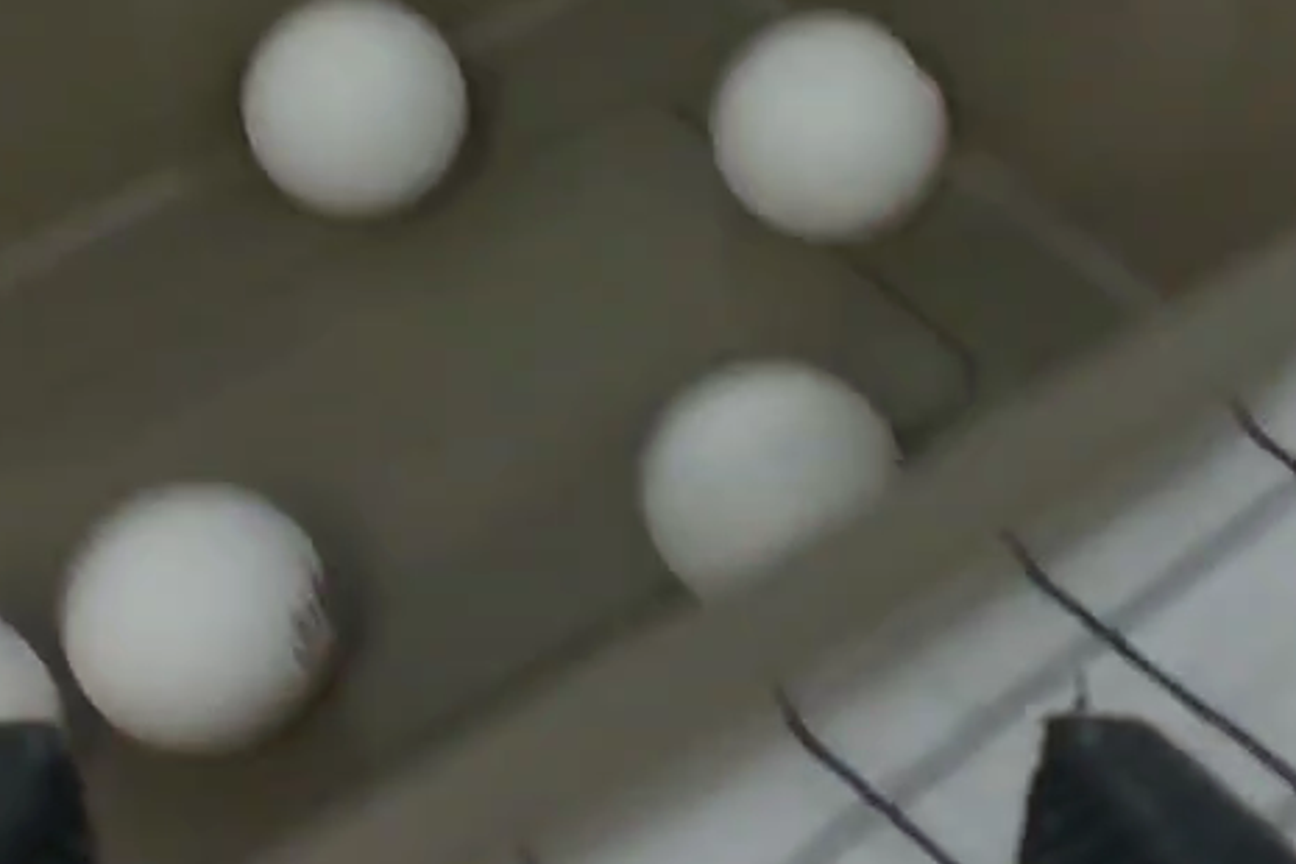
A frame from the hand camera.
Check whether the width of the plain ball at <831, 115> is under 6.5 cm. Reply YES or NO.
YES
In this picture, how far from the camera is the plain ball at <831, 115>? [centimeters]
47.7 cm
